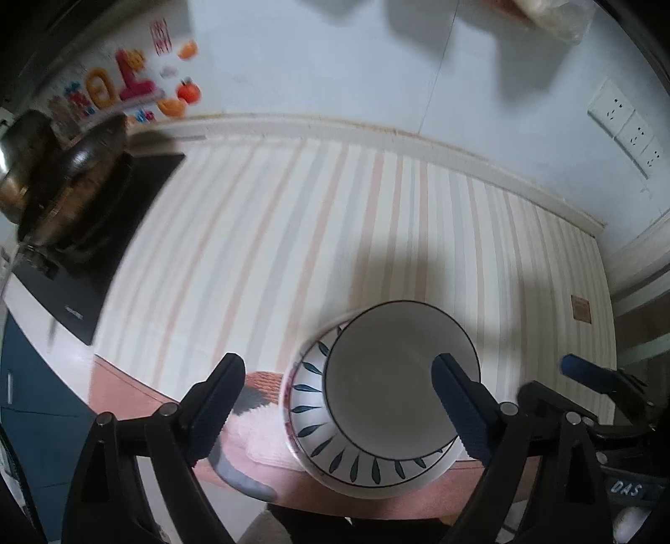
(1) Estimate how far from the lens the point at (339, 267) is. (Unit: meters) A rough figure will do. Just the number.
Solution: 0.32
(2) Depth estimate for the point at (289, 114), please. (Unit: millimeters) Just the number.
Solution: 377
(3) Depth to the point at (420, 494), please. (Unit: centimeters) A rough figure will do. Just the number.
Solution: 22
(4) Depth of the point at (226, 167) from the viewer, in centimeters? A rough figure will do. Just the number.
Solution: 38
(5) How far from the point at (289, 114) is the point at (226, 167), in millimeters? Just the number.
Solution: 144
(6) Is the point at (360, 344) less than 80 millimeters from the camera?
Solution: no
